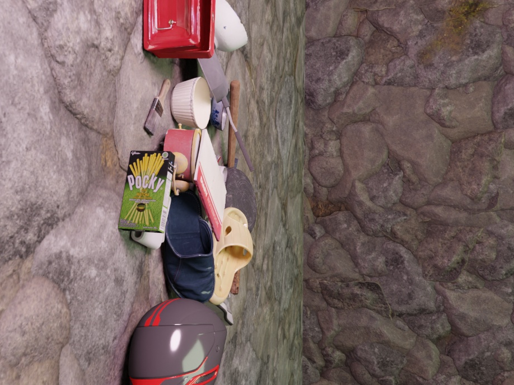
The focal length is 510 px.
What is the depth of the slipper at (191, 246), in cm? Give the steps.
Edges: (187, 190), (192, 299)
Physical size parallel to the image plane ≈ 23.3 cm
Size in the image = √((192 − 187)² + (299 − 190)²) = 109 px
Distance = focal length × physical size / size in the image = 510 × 23.3 / 109 = 109.0 cm
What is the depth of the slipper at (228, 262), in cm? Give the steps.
Edges: (233, 207), (219, 304)
Physical size parallel to the image plane ≈ 23.6 cm
Size in the image = √((233 − 219)² + (304 − 207)²) = 98 px
Distance = focal length × physical size / size in the image = 510 × 23.6 / 98 = 122.8 cm
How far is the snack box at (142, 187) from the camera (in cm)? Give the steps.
Edges: (154, 150), (141, 231)
Physical size parallel to the image plane ≈ 14.8 cm
Size in the image = √((154 − 141)² + (231 − 150)²) = 82 px
Distance = focal length × physical size / size in the image = 510 × 14.8 / 82 = 92.0 cm
